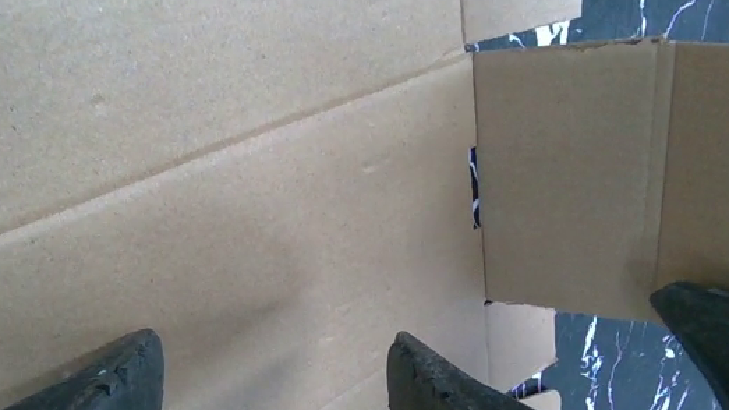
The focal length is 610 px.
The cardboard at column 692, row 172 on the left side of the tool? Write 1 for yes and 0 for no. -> 0
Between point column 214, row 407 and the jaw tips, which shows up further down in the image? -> point column 214, row 407
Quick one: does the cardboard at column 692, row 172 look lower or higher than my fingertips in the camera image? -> higher
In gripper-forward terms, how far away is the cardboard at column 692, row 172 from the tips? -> 41 mm
